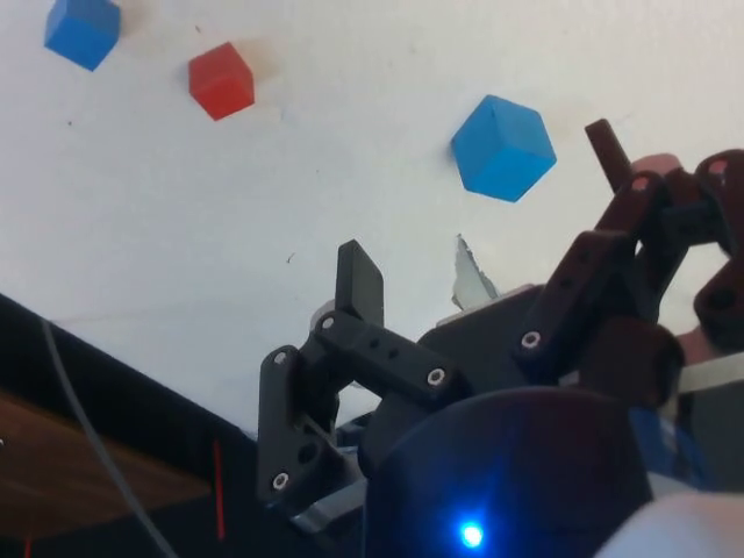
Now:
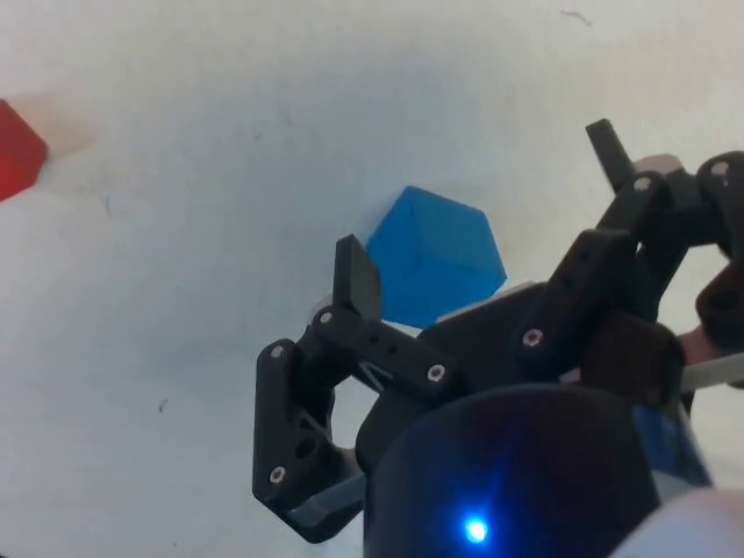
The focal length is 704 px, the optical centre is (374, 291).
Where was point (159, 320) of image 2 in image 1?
[300, 193]
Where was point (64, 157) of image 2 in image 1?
[260, 80]
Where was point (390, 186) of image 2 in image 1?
[474, 95]
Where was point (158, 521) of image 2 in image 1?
[269, 348]
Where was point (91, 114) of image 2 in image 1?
[284, 51]
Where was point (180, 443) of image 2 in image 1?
[296, 286]
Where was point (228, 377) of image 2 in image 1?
[339, 235]
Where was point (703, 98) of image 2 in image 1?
[699, 29]
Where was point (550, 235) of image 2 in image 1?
[584, 127]
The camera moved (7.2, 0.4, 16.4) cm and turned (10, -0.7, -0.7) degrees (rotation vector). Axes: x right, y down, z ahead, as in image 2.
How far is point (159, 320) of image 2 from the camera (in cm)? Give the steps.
Same point in image 1: (300, 193)
Lens distortion: small
Corrected for the turn = (300, 193) rotated by (-10, 0.7, 0.7) degrees = (310, 316)
Shift in x = 310 − 159 = 151 px
Pixels from centre = 310 − 374 = -64 px
Depth = (focal length × move right − pixels from centre × move ahead) ÷ shift = (704 × 7.2 − (-64) × 16.4) ÷ 151 = (5068.8 − (-1049.6)) ÷ 151 = 6118.4 ÷ 151 = 40.5 cm
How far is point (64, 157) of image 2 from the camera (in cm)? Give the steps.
Same point in image 1: (260, 80)
Lens distortion: small
Corrected for the turn = (260, 80) rotated by (-10, 0.7, 0.7) degrees = (274, 207)
Shift in x = 274 − 64 = 210 px
Pixels from centre = 274 − 374 = -100 px
Depth = (focal length × move right − pixels from centre × move ahead) ÷ shift = (704 × 7.2 − (-100) × 16.4) ÷ 210 = (5068.8 − (-1640)) ÷ 210 = 6708.8 ÷ 210 = 31.9 cm
